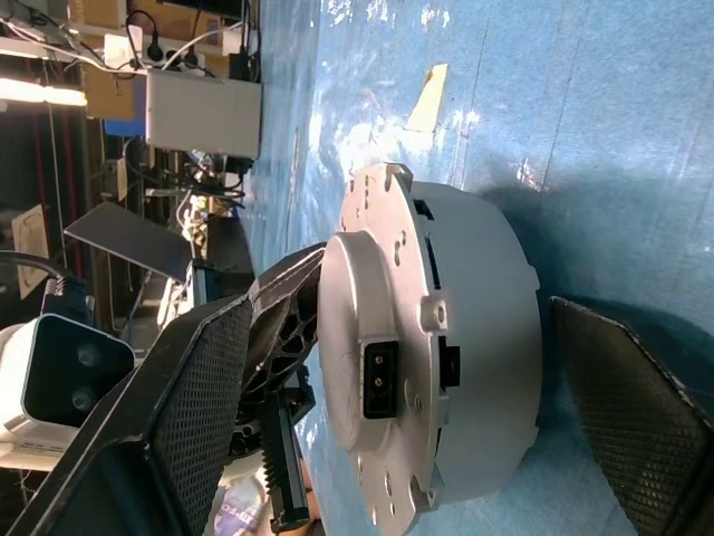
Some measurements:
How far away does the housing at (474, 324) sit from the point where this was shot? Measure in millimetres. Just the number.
84
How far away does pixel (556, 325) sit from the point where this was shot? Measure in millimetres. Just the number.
93
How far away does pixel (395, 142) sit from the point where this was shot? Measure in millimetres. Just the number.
194
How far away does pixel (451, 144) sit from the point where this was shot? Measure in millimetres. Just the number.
150
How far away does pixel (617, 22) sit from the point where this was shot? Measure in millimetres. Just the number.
90
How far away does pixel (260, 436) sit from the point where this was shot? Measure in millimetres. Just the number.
171
